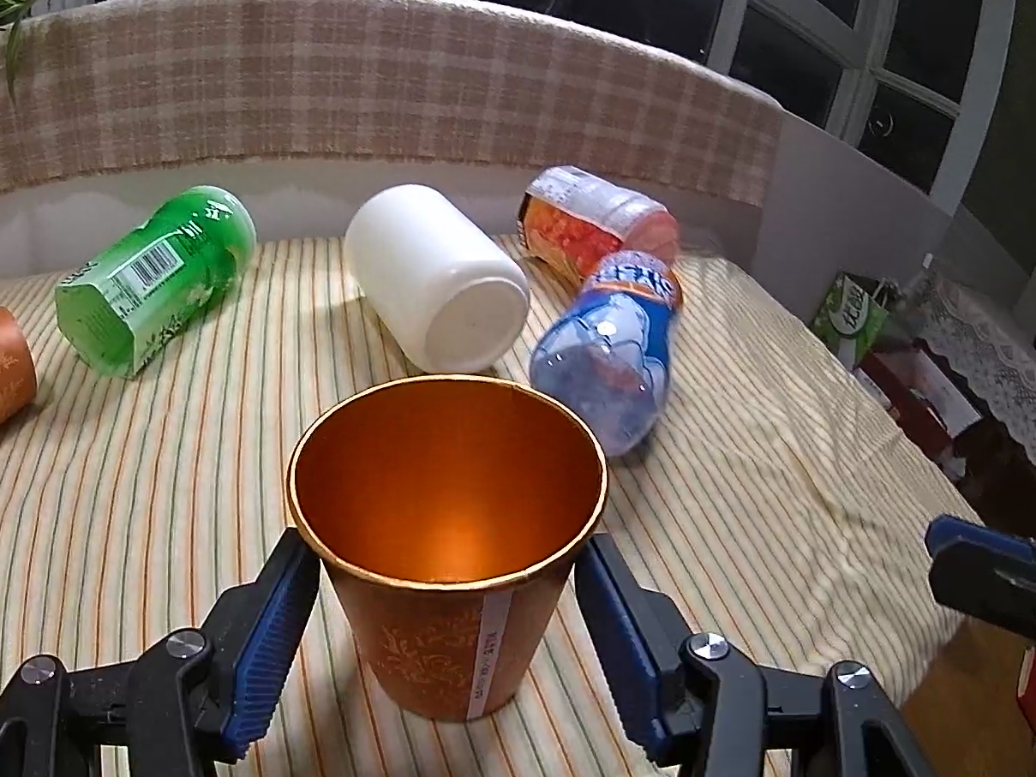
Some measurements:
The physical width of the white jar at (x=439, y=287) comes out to 7 centimetres.
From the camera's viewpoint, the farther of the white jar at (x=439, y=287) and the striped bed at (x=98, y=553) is the white jar.
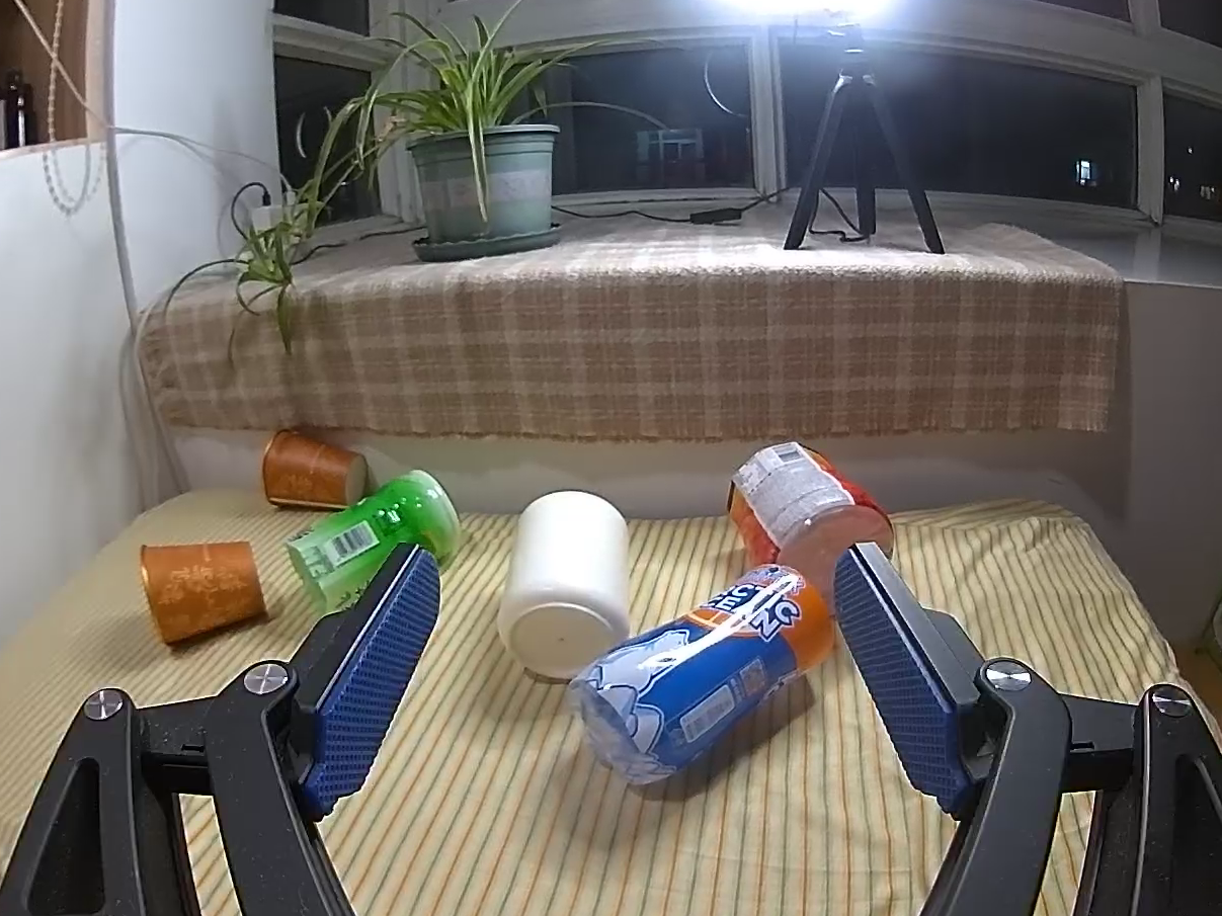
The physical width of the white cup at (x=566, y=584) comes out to 7 centimetres.
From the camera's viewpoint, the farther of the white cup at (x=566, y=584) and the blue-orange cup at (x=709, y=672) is the white cup.
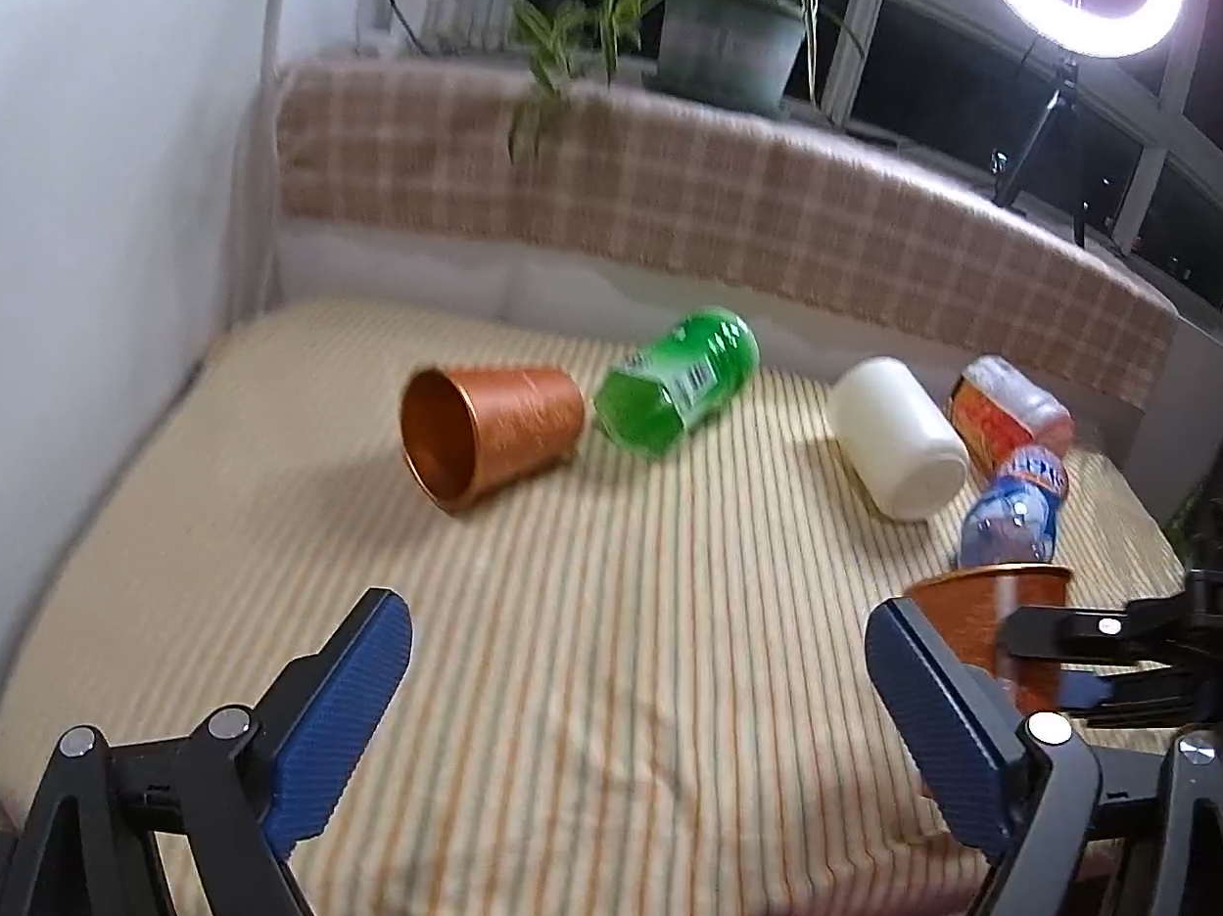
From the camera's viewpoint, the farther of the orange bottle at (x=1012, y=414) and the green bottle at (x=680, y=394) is the orange bottle.
